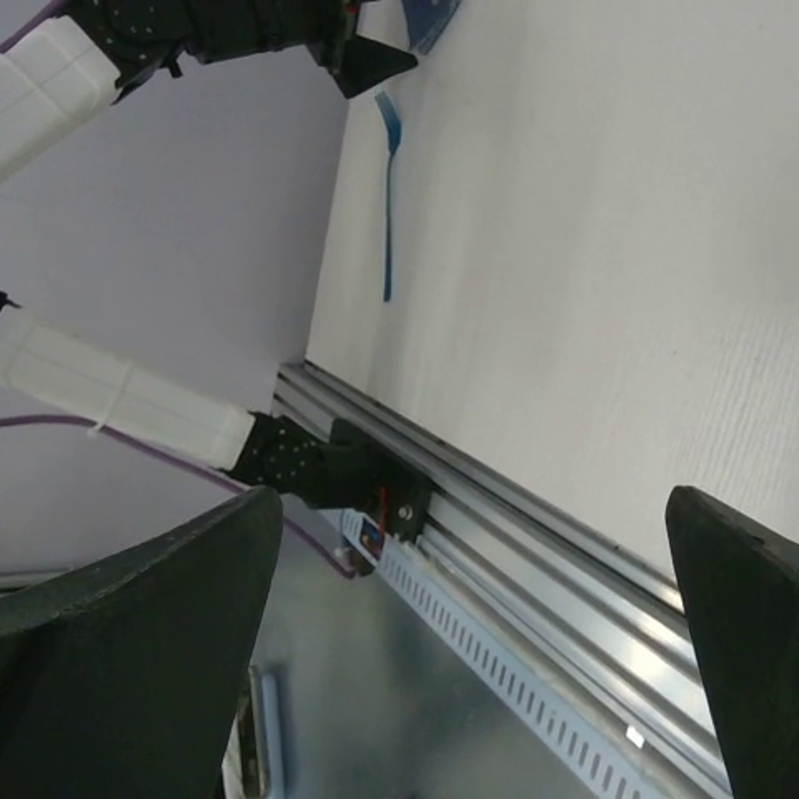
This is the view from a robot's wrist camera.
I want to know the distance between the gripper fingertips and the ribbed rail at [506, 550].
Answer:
The fingertips are 14.3 inches from the ribbed rail at [506, 550].
